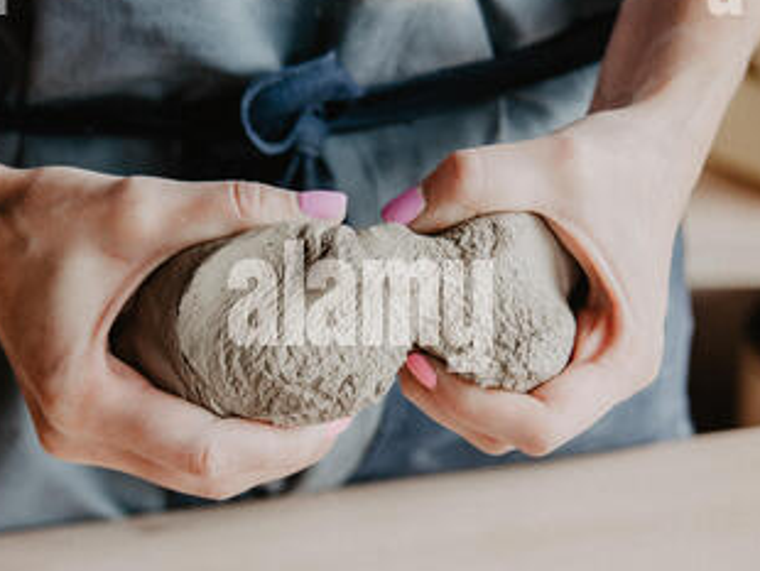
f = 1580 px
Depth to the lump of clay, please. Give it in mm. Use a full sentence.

The distance from the camera to the lump of clay comes out to 567 millimeters.

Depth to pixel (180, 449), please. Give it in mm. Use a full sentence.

The distance from the camera to pixel (180, 449) comes out to 598 millimeters.

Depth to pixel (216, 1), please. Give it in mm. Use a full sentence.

The distance from the camera to pixel (216, 1) comes out to 660 millimeters.

